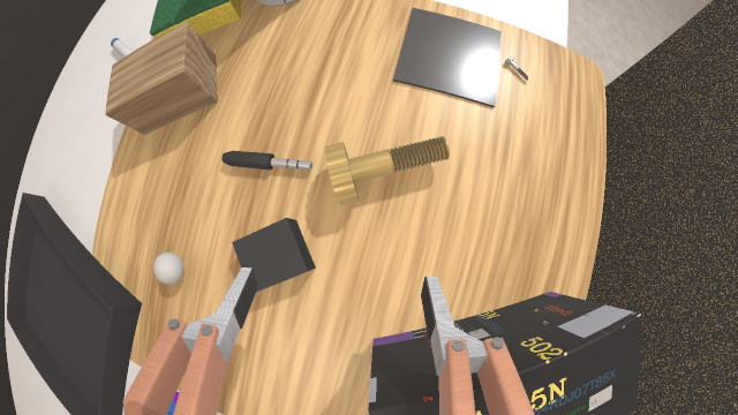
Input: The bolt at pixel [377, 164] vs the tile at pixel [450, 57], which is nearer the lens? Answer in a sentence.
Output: Of the bolt at pixel [377, 164] and the tile at pixel [450, 57], the shallower in depth is the bolt.
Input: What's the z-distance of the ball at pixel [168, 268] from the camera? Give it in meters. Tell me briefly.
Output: The depth of the ball at pixel [168, 268] is 0.182 meters.
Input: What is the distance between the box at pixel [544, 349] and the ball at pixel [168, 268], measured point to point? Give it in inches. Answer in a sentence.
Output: Between the box at pixel [544, 349] and the ball at pixel [168, 268], the distance is 9.3 inches.
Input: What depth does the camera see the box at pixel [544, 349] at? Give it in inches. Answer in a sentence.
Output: The z-distance from the camera to the box at pixel [544, 349] is 4.3 inches.
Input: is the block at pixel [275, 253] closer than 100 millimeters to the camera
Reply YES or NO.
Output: NO
